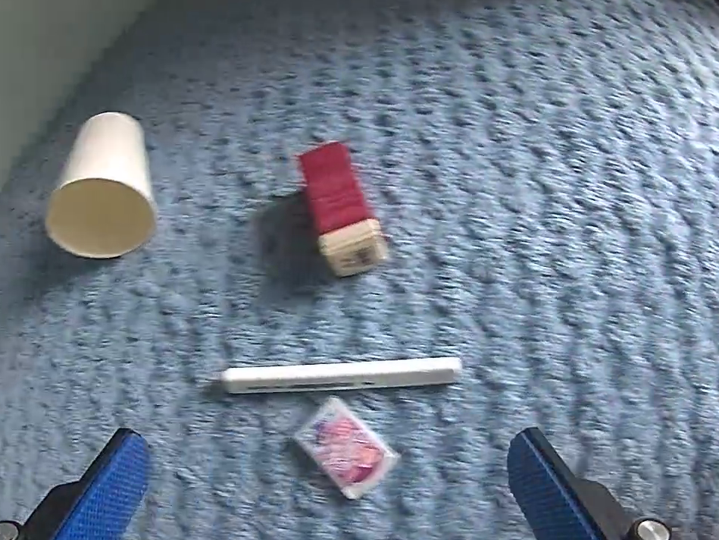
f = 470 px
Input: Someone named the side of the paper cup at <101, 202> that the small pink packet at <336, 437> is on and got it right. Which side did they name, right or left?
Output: right
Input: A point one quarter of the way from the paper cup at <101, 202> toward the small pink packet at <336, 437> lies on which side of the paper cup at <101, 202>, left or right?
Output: right
